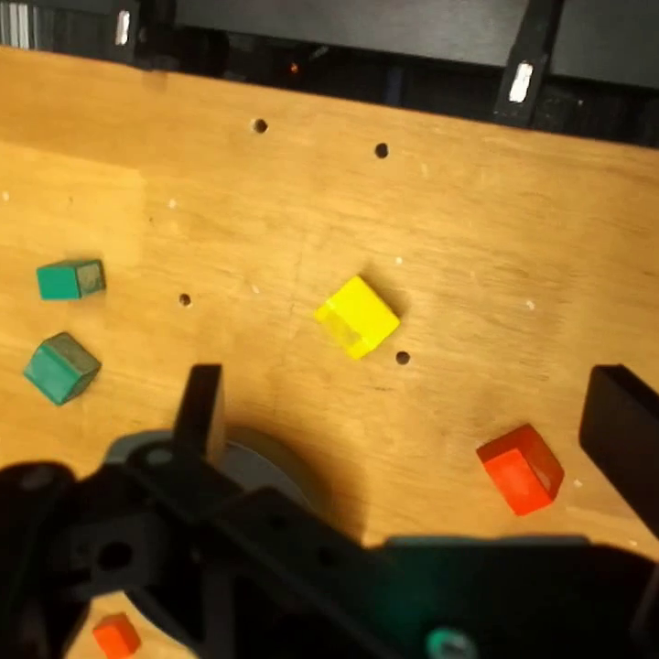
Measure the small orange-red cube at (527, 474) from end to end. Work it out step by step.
Real size: about 4.7 cm
Opposite edges: (502, 435), (547, 504)
Size in the image = sqrt((547 - 502)^2 + (504 - 435)^2) = 82 px
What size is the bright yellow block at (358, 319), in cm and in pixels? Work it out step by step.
Real size: about 4.0 cm
Opposite edges: (335, 294), (380, 343)
Size in the image = sqrt((380 - 335)^2 + (343 - 294)^2) = 67 px
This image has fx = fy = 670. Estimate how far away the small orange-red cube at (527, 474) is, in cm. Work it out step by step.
Depth = focal length * real size / size in the image = 670 * 4.7 / 82 = 38.4 cm
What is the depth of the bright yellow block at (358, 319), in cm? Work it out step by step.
Depth = focal length * real size / size in the image = 670 * 4.0 / 67 = 40.0 cm
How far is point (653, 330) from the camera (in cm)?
38.6
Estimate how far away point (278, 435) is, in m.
0.487
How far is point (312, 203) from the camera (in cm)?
43.3
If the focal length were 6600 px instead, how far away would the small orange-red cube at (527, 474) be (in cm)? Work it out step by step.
Depth = focal length * real size / size in the image = 6600 * 4.7 / 82 = 378.3 cm
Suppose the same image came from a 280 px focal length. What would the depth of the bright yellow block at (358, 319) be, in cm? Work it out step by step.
Depth = focal length * real size / size in the image = 280 * 4.0 / 67 = 16.7 cm
